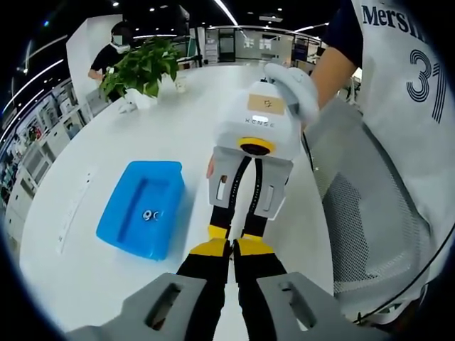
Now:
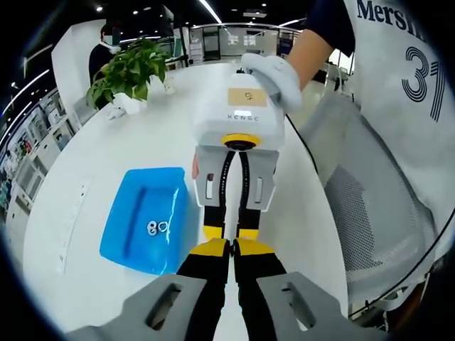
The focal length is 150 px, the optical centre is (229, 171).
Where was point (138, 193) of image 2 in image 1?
[139, 183]
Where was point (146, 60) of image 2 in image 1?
[158, 59]
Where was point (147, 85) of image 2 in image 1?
[158, 83]
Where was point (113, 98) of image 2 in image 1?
[125, 93]
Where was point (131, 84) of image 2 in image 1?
[142, 80]
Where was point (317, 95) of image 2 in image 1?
hidden
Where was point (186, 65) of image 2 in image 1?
[200, 65]
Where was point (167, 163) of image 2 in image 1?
[169, 158]
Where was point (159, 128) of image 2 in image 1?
[167, 124]
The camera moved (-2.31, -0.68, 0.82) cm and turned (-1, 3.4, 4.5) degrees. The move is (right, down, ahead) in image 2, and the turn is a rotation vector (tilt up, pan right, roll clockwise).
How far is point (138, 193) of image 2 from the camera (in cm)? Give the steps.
In image 1: (139, 183)
Lens distortion: too large to triangulate
Estimated depth ≈ 26.2 cm
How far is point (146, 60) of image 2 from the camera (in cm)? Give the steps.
In image 1: (158, 59)
Lens distortion: too large to triangulate
Estimated depth ≈ 39.2 cm
